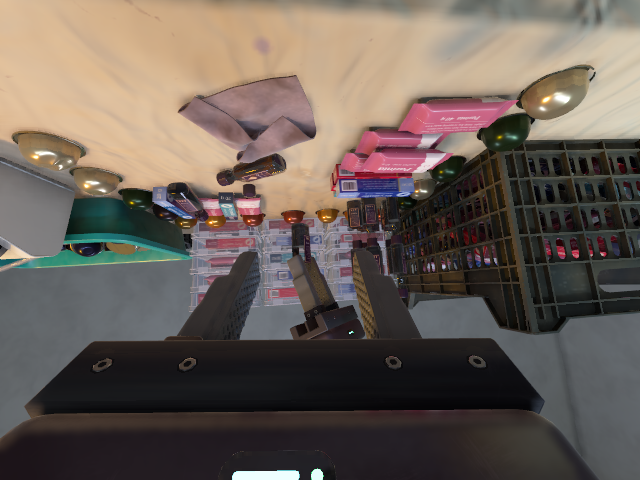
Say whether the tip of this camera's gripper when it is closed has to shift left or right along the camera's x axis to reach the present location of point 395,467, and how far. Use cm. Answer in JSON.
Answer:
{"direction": "right", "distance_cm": 2.1}

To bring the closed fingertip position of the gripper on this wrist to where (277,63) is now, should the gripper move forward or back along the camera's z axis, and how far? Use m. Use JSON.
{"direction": "forward", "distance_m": 0.044}

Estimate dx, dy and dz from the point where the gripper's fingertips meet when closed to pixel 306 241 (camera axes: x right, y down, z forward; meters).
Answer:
(-0.011, -0.013, 0.221)

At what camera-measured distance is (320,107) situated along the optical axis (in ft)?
0.856

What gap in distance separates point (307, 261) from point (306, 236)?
0.036 m

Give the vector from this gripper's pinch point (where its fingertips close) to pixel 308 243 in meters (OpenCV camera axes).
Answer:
(-0.008, -0.010, 0.226)

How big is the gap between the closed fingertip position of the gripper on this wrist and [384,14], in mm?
171

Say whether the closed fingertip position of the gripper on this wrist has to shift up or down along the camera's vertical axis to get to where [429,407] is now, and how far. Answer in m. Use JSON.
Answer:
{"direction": "down", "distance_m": 0.020}

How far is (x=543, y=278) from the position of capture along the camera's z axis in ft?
1.074

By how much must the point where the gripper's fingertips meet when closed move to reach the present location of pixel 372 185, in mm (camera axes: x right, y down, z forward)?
(83, -94, 227)

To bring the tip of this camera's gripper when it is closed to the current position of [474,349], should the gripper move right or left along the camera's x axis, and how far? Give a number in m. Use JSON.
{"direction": "right", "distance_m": 0.048}

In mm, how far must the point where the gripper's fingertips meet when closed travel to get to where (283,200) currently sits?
388

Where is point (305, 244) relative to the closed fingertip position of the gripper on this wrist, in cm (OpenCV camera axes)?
(-1.2, -0.9, 21.8)

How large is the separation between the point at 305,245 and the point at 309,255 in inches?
0.66

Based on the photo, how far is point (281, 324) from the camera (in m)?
1.609

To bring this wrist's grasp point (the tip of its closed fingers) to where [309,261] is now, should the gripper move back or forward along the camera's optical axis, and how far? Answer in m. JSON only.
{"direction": "forward", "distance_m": 0.221}

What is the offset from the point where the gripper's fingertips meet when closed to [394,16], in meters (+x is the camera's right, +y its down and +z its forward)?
(0.057, -0.162, 0.016)

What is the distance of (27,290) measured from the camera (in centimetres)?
147.8

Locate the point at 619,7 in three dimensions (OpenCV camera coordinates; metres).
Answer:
(0.222, -0.172, 0.201)
